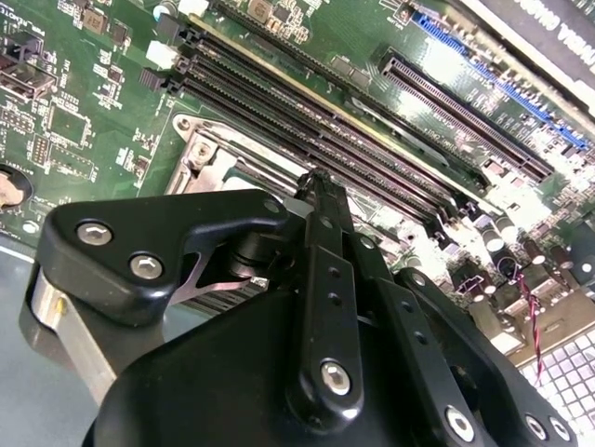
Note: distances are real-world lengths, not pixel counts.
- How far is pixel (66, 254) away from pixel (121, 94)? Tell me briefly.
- Just about 11.3 cm.
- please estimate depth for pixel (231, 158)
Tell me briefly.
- I'd say 16.6 cm.
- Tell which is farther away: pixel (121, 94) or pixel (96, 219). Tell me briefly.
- Pixel (121, 94), by depth.
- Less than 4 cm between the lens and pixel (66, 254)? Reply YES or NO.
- NO.
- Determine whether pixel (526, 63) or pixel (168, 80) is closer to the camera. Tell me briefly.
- Pixel (526, 63) is closest.
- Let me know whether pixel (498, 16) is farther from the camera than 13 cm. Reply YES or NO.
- NO.
